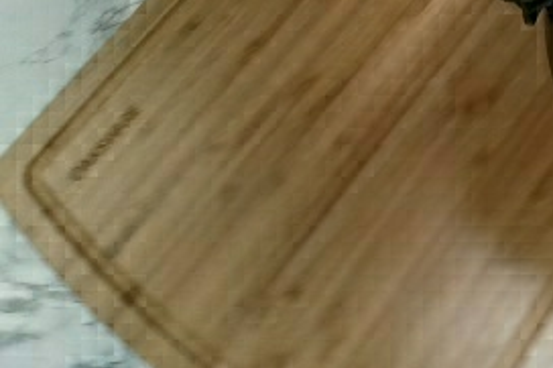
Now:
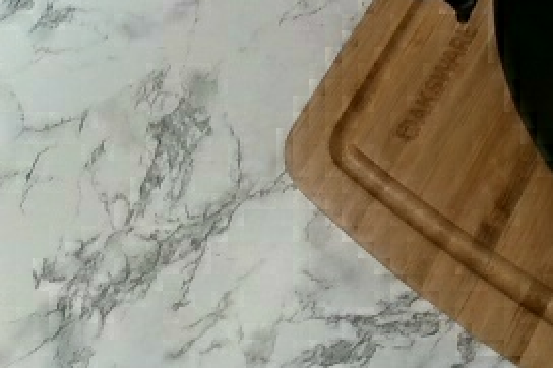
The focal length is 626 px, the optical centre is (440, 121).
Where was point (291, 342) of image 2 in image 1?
out of view
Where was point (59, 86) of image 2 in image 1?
out of view
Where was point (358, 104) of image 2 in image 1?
[50, 147]
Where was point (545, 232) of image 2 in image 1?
[145, 254]
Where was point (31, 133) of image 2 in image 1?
out of view
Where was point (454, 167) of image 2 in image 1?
[101, 203]
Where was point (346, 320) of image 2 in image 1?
[23, 284]
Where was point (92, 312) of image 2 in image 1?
out of view
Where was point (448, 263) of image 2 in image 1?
[81, 263]
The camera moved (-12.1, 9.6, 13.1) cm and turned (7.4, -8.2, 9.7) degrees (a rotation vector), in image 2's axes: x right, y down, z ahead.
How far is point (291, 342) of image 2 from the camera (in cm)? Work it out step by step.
Same point in image 1: out of view, so can't triangulate
Depth ≈ 21.9 cm
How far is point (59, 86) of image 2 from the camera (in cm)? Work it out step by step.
Same point in image 1: out of view, so can't triangulate
Depth ≈ 28.3 cm
